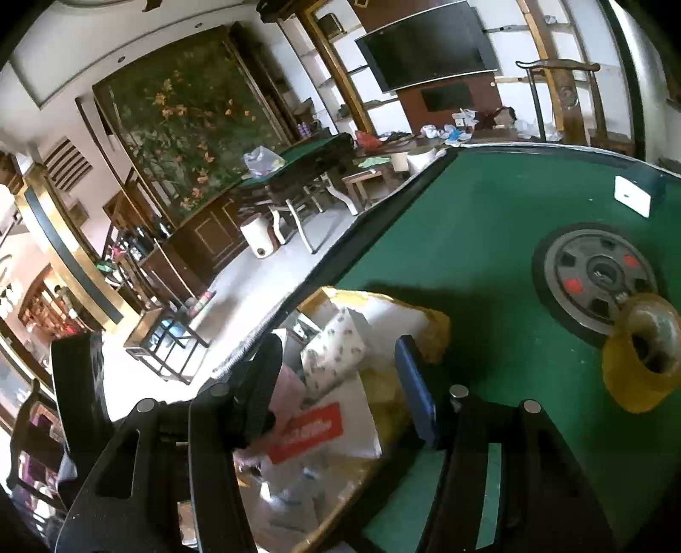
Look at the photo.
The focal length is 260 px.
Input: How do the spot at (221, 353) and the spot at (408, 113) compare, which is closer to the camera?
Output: The spot at (221, 353).
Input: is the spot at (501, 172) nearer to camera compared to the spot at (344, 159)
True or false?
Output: True.
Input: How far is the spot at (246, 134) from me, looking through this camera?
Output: 297 centimetres.
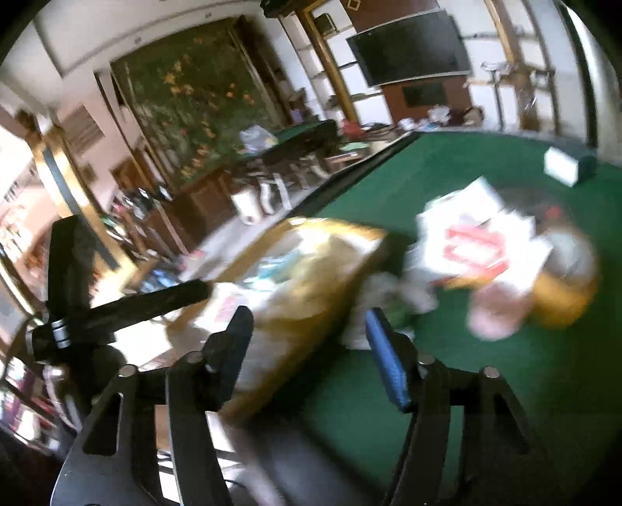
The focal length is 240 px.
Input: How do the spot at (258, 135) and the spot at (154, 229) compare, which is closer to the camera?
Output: The spot at (258, 135).
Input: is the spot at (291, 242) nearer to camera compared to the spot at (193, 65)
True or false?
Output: True.
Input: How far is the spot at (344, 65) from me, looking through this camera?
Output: 245 centimetres.
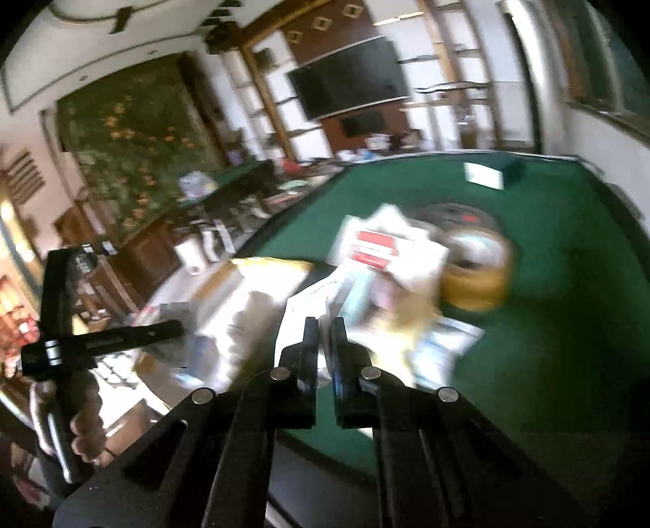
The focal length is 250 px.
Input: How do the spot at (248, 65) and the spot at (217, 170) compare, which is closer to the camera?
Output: The spot at (248, 65).
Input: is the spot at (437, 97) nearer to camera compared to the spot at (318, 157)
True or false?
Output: True.
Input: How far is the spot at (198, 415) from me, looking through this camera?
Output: 6 centimetres.
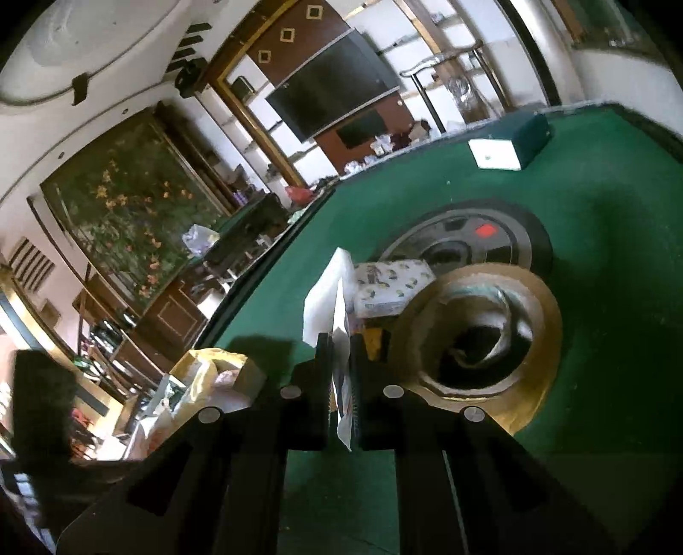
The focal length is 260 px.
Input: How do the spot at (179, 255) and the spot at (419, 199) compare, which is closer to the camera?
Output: The spot at (419, 199).
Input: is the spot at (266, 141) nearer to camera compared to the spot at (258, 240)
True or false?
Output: False.
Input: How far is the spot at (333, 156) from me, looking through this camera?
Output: 281 centimetres.
